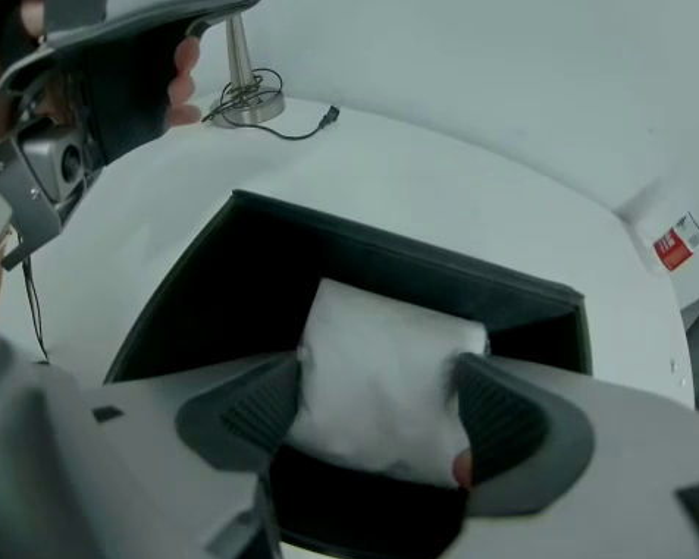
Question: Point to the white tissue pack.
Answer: column 381, row 370

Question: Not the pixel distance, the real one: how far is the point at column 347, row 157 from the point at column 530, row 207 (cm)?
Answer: 27.4 centimetres

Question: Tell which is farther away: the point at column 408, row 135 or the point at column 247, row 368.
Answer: the point at column 408, row 135

